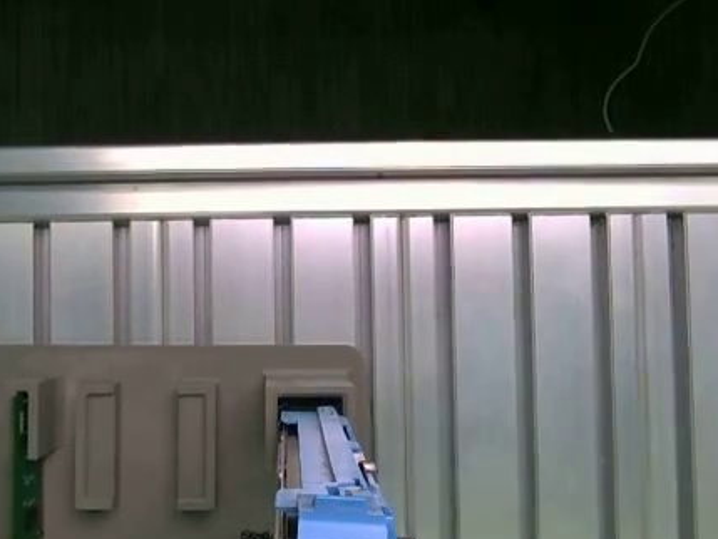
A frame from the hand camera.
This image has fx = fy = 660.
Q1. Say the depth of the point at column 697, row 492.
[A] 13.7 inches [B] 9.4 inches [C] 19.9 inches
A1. A

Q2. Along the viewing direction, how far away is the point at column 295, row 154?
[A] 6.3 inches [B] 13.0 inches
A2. B

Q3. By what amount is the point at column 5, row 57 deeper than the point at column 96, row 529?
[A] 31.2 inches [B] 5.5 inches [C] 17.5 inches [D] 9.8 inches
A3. A

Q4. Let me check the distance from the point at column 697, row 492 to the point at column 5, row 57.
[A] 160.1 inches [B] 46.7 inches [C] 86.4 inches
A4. B

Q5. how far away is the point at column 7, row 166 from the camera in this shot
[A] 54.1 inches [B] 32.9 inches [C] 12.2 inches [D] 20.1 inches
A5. C

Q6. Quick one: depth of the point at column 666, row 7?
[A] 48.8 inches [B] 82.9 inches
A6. A

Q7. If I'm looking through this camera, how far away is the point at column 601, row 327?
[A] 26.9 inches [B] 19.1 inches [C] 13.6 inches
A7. C

